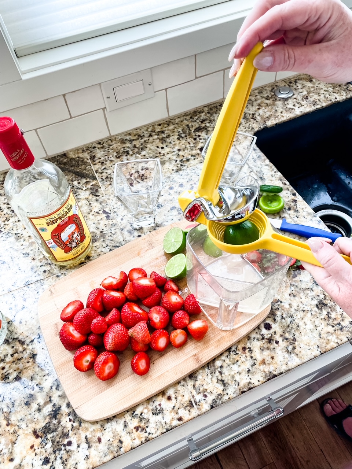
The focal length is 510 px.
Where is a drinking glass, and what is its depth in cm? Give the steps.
Location: (139, 189)
Endpoints: (136, 160), (142, 226)
Size in pixels = √((142 - 136)² + (226 - 160)²) = 66 px
Actual size ≈ 9.9 cm
Distance from the camera = focal length × actual size / size in pixels = 510 × 9.9 / 66 = 76.5 cm
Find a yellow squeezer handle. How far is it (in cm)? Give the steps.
Location: (226, 128)
Endpoints: (204, 197), (259, 42)
Size in pixels = √((259 - 204)² + (197 - 42)²) = 164 px
Actual size ≈ 16.2 cm
Distance from the camera = focal length × actual size / size in pixels = 510 × 16.2 / 164 = 50.4 cm
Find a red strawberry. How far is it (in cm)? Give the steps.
Location: (71, 336)
Endpoints: (61, 327), (80, 346)
Size in pixels = √((80 - 61)² + (346 - 327)²) = 27 px
Actual size ≈ 3.3 cm
Distance from the camera = focal length × actual size / size in pixels = 510 × 3.3 / 27 = 62.3 cm
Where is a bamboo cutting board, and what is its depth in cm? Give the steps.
Location: (160, 361)
Endpoints: (51, 355), (269, 306)
Size in pixels = √((269 - 51)² + (355 - 306)²) = 223 px
Actual size ≈ 27.2 cm
Distance from the camera = focal length × actual size / size in pixels = 510 × 27.2 / 223 = 62.2 cm
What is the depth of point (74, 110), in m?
0.811
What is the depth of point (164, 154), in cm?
85.0
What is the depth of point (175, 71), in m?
0.837
